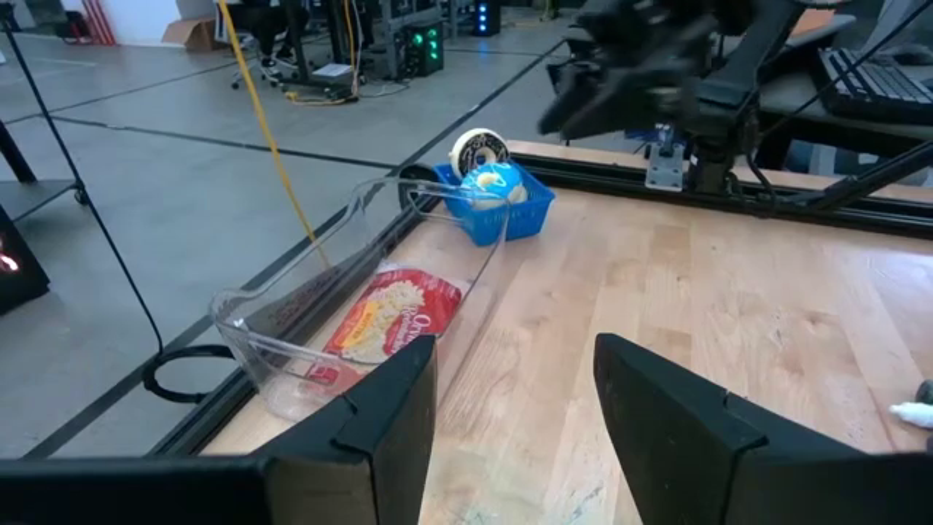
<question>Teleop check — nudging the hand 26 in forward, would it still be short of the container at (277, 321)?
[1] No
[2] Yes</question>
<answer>1</answer>
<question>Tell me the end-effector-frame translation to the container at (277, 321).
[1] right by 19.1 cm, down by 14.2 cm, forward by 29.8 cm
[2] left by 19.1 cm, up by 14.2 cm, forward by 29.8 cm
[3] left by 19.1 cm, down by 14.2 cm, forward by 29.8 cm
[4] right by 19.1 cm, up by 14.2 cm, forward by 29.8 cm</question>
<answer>3</answer>
